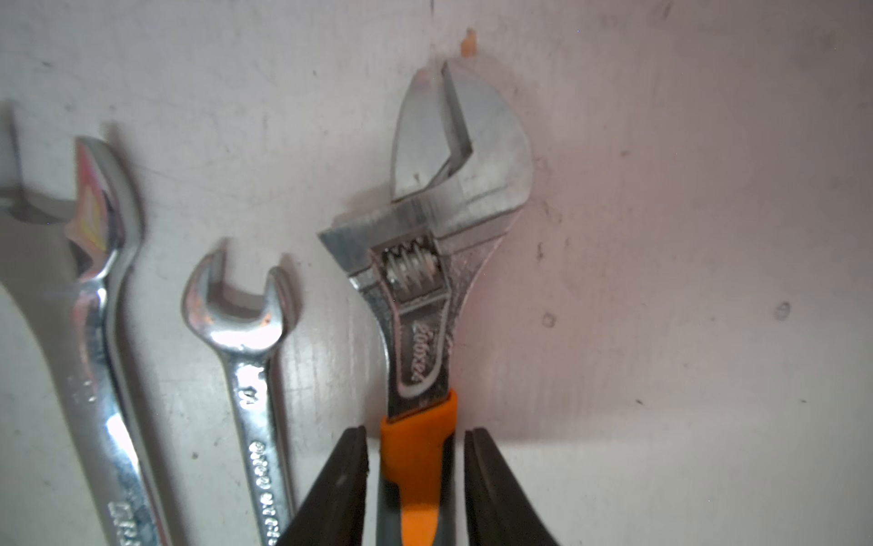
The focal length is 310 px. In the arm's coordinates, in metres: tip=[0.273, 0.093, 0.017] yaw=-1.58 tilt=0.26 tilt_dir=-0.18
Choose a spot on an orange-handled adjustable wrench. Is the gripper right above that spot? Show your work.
Orange-handled adjustable wrench: pixel (444, 237)
Going straight down, the gripper lands at: (424, 447)
Error right in the image ≈ 0.005 m
Error up in the image ≈ 0.062 m
Image right, in the arm's axes = (cos(yaw), sin(yaw)) = (cos(-1.58), sin(-1.58)) = (-0.009, -1.000)
Image up, in the arm's axes = (-sin(yaw), cos(yaw)) = (1.000, -0.009)
Move = error right × image right + error up × image up = 0.005 × (-0.009, -1.000) + 0.062 × (1.000, -0.009) = (0.062, -0.006) m
Goal = tip + move = (0.273, 0.093) + (0.062, -0.006) = (0.335, 0.087) m
Length of the move = √(0.062² + (-0.006)²) = 0.062 m
Lined up (within 0.02 m)? 0.062 ≥ 0.02, so no
